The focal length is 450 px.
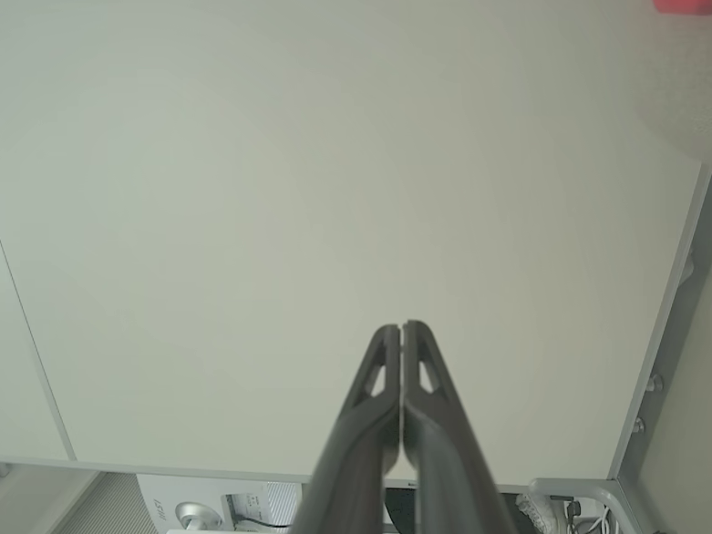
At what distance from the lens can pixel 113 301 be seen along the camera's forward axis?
78.2cm

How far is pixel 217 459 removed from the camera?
3.000 feet

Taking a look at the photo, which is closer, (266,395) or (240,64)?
(240,64)

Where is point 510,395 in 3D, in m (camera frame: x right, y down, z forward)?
(0.289, 0.242, 0.822)

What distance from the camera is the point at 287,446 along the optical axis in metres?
0.891

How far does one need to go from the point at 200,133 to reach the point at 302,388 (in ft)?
1.533

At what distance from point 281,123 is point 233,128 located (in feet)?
0.225

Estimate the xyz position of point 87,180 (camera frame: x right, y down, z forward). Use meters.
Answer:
(-0.404, -0.131, 0.706)

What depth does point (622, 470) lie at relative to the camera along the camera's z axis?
872mm

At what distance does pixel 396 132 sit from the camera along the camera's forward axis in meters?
0.659

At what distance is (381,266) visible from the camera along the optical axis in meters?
0.738

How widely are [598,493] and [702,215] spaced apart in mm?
562

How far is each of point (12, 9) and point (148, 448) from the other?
76.3 centimetres

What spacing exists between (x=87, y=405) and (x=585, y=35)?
3.415 ft

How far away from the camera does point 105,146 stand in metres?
0.684

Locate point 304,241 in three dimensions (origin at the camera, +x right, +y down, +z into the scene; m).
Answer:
(-0.081, -0.040, 0.729)

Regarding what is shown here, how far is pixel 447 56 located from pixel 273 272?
0.424m

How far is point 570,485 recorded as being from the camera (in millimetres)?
866

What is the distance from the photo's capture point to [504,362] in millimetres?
794

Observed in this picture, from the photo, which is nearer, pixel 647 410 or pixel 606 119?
pixel 606 119
